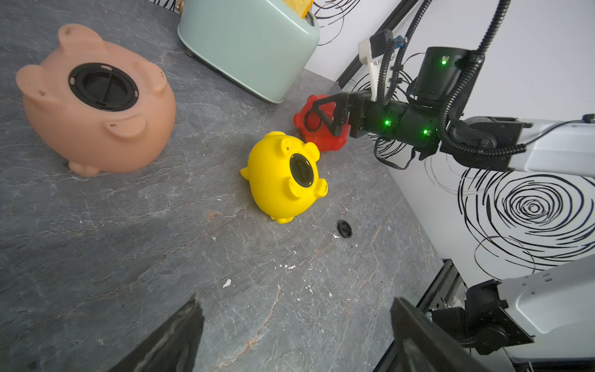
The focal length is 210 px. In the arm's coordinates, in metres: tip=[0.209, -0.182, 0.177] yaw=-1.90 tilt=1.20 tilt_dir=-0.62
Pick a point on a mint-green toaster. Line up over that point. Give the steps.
Mint-green toaster: at (251, 37)
Going straight down, the gripper lands at: (193, 331)
Gap right in the image ~ -0.038 m (measured in the arm's xy plane; from this camera angle, the point appears right of the landing spot)
Gap up in the image ~ 0.394 m
Image right, in the arm's axes = (cos(yaw), sin(yaw)) = (cos(-1.90), sin(-1.90)) = (-0.323, -0.946)
Image up, in the arm's axes = (-sin(yaw), cos(yaw)) = (0.946, -0.323)
Move = gap right * image right + gap up * image up = -0.038 * (-0.323, -0.946) + 0.394 * (0.946, -0.323) = (0.385, -0.091) m
Target = tip + move = (0.209, -0.182) + (0.385, -0.091) = (0.594, -0.273) m
Length of the move = sqrt(0.385**2 + (-0.091)**2) = 0.396 m
Lined up before the move (within 0.02 m)? 0.396 >= 0.02, so no
